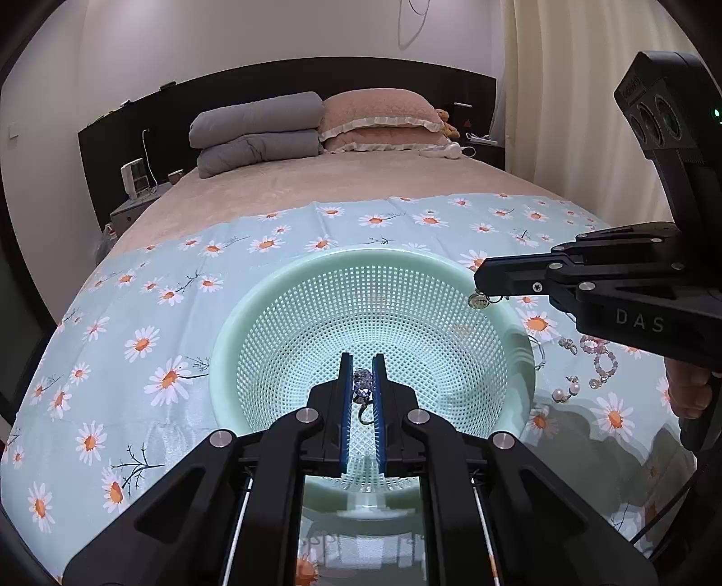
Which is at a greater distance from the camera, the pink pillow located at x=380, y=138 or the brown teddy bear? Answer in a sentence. The brown teddy bear is farther.
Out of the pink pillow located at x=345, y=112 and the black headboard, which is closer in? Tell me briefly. the pink pillow
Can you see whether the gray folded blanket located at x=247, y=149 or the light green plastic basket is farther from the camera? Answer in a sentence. The gray folded blanket is the more distant one.
